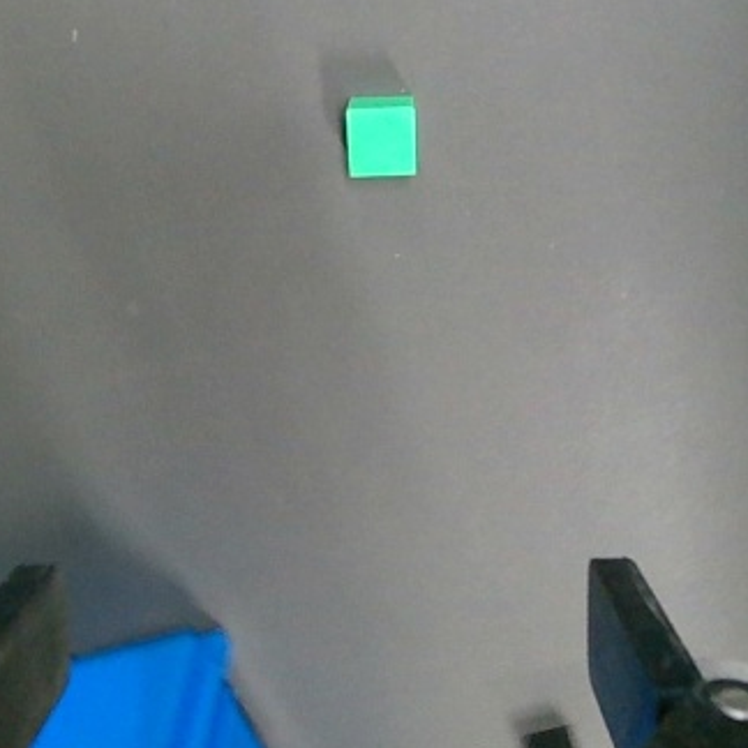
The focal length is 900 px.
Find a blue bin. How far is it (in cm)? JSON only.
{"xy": [151, 744], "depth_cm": 53.9}
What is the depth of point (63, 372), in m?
0.553
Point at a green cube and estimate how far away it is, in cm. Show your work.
Location: (382, 121)
Edges: (382, 98), (382, 176)
Apparent size = 176 - 98 = 78 px
Physical size ≈ 4.1 cm
Depth = focal length · physical size / apparent size = 900 · 4.1 / 78 = 47.3 cm
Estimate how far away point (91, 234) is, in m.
0.520
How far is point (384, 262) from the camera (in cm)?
52.4
